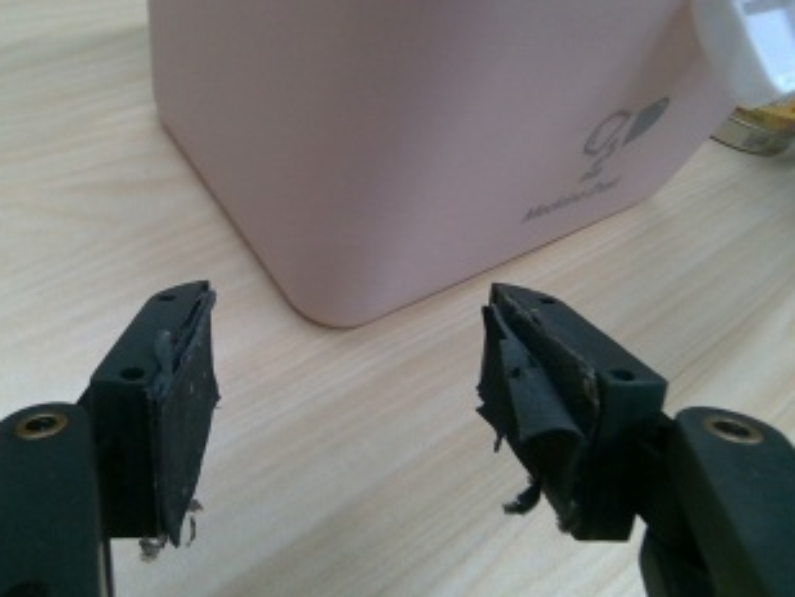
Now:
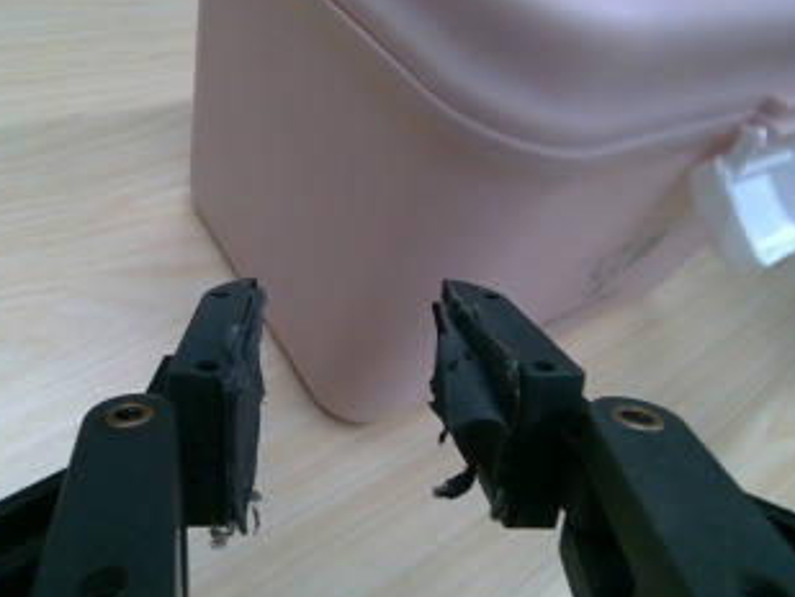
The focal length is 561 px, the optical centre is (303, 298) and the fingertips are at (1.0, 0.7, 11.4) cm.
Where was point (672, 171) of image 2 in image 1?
out of view
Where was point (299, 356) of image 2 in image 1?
[274, 264]
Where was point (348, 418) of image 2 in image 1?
[329, 323]
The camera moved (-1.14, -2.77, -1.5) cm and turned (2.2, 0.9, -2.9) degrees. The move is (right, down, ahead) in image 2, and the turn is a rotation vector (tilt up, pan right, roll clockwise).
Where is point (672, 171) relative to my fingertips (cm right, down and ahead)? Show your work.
Match in image 1: out of view, so can't triangulate
Estimated depth ≈ 15.5 cm
Right of the camera = (x - centre x) · depth / focal length = (672 - 303) · 15.5 / 561 = 10.2 cm
Down from the camera = (y - centre y) · depth / focal length = (171 - 298) · 15.5 / 561 = -3.5 cm
Offset = (right, down, depth) - fingertips = (10.2, -3.5, 15.5) - (1.0, 0.7, 11.4) = (9.2, -4.2, 4.1) cm
Is that point where the fingertips would close? no
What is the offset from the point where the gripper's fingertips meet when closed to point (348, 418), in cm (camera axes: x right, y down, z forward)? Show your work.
Match in image 1: (329, 323)
Lens distortion: small
With the camera's turn undone = (329, 323) rotated by (-2.2, -0.9, 2.9) degrees = (318, 346)
Disparity in y = 346 - 418 = -72 px
Pixels from centre = 346 - 298 = 48 px
Depth = (focal length · move down - pixels from centre · move ahead) / disparity = (561 · (-2.77) - 48 · (-1.5)) / (-72) = (-1553.97 - (-72)) / (-72) = -1481.97 / (-72) = 20.6 cm
Right of the camera = (x - centre x) · depth / focal length = (348 - 303) · 20.6 / 561 = 1.7 cm
Down from the camera = (y - centre y) · depth / focal length = (418 - 298) · 20.6 / 561 = 4.4 cm
Offset = (right, down, depth) - fingertips = (1.7, 4.4, 20.6) - (1.0, 0.7, 11.4) = (0.7, 3.7, 9.2) cm
Is that point where the fingertips would close? no
